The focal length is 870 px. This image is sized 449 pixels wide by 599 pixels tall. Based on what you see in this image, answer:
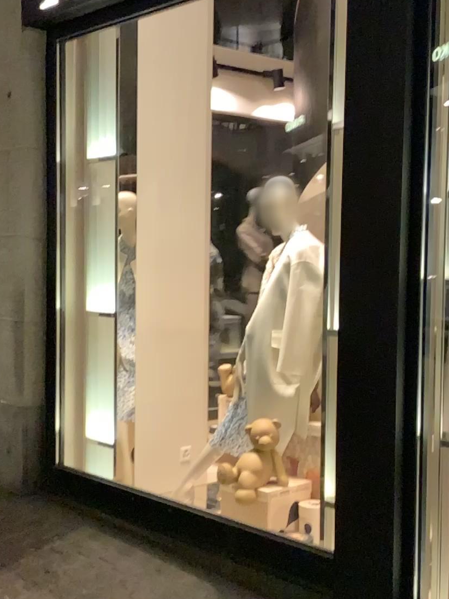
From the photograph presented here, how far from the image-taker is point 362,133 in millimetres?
2913

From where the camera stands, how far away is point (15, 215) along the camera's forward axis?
441 cm

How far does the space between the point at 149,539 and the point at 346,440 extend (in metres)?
1.33

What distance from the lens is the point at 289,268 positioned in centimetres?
412

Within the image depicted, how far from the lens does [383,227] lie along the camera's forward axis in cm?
292

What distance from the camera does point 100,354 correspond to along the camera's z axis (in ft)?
15.7

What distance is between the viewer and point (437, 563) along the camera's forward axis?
3.15 m

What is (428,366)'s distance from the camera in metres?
3.06

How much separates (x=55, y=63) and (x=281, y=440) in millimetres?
2258

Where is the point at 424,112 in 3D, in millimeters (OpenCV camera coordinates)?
(671, -626, 2966)

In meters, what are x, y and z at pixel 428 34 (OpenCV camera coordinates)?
(0.67, -0.87, 2.92)

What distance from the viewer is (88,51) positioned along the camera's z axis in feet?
15.1

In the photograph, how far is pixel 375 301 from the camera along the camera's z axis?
2.92 m

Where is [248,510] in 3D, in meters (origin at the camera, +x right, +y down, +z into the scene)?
(0.11, 0.96, 3.96)
